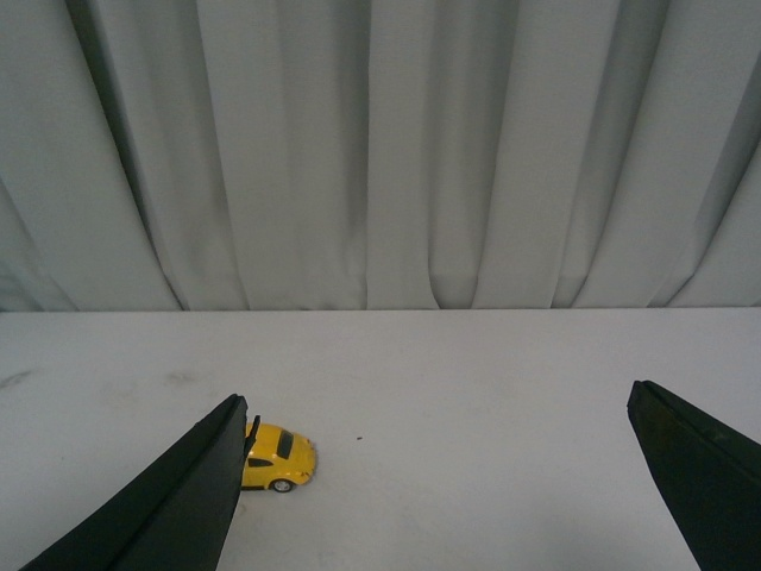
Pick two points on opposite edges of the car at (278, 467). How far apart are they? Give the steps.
Physical size ≈ 4.5 cm
Endpoints: (276, 490), (284, 430)
Size in the image = sqrt((284 - 276)^2 + (490 - 430)^2) = 61 px
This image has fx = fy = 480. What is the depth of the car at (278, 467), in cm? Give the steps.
Distance from the camera = focal length * physical size / size in the image = 480 * 4.5 / 61 = 35.4 cm
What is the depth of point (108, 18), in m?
0.380
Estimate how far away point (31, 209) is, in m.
0.483
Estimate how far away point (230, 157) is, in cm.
44.3
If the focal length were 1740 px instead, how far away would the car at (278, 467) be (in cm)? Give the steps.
Distance from the camera = focal length * physical size / size in the image = 1740 * 4.5 / 61 = 128.4 cm
